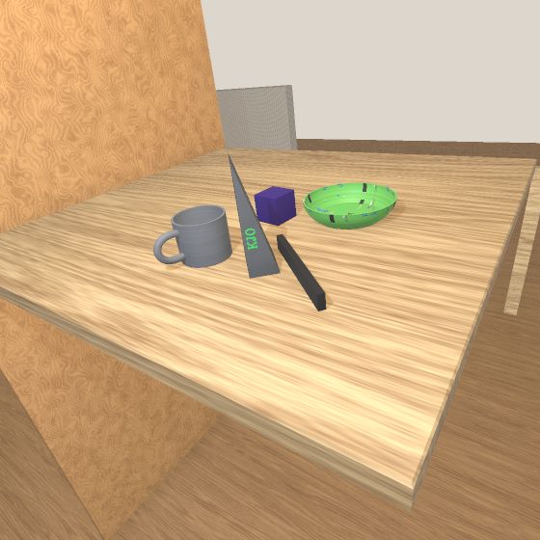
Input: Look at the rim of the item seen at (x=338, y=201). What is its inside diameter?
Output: Roughly 14 cm.
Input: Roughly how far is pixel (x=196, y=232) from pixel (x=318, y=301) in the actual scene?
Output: Roughly 19 cm.
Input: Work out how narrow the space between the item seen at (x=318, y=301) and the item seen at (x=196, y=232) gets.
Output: Roughly 6 cm.
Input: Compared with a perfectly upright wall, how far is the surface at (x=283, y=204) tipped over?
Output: Roughly 0 degrees.
